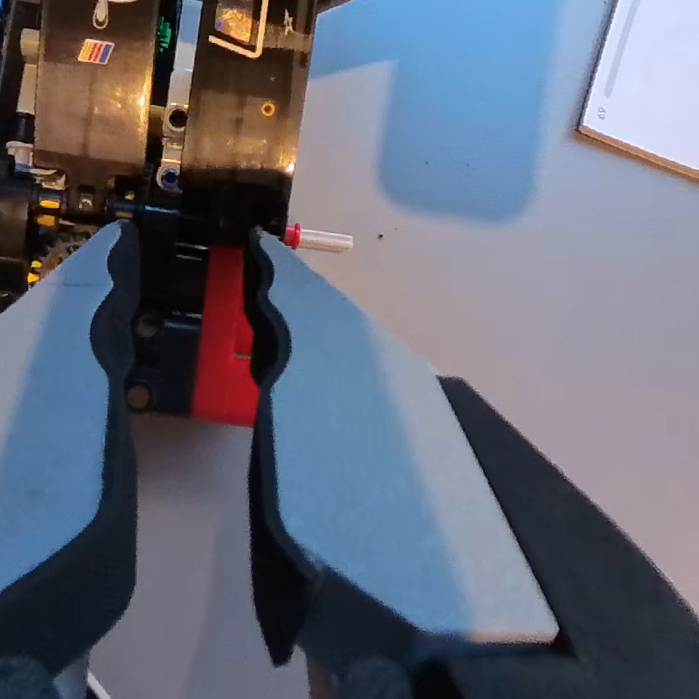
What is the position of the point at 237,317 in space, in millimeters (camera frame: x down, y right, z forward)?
(-8, -27, 156)

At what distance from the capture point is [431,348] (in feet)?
0.714

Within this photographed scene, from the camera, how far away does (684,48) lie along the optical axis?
242 mm

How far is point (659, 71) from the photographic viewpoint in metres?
0.239

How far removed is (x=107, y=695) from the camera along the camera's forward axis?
0.187 metres

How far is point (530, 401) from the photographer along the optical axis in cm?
22.5

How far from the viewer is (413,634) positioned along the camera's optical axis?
0.068 m

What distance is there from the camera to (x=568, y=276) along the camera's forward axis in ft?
0.756

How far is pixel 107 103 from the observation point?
0.435ft

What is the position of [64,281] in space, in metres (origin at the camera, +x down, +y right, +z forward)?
(-0.011, -0.047, 0.105)

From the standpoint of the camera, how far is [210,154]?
14.0cm
